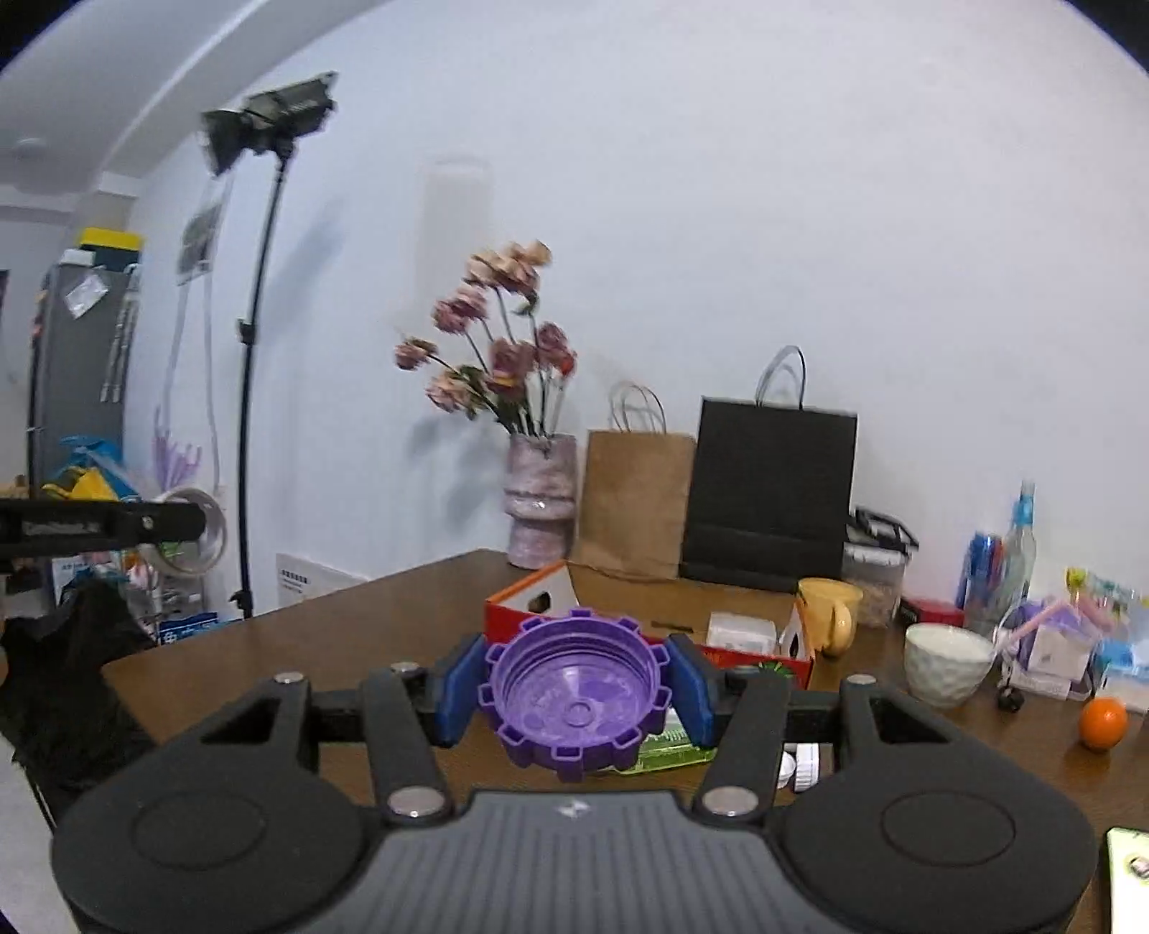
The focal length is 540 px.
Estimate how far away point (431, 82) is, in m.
1.061
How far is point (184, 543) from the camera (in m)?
0.201
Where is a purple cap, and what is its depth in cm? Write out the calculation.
Position in the image: (572, 698)
Edges: (489, 674), (665, 716)
Apparent size = sqrt((665 - 489)^2 + (716 - 674)^2) = 181 px
Physical size ≈ 4.3 cm
Depth = focal length * physical size / apparent size = 540 * 4.3 / 181 = 12.8 cm
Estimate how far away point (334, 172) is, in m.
1.223
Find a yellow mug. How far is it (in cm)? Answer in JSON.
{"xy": [827, 604], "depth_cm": 63.0}
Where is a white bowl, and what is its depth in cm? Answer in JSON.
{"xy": [947, 659], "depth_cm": 44.9}
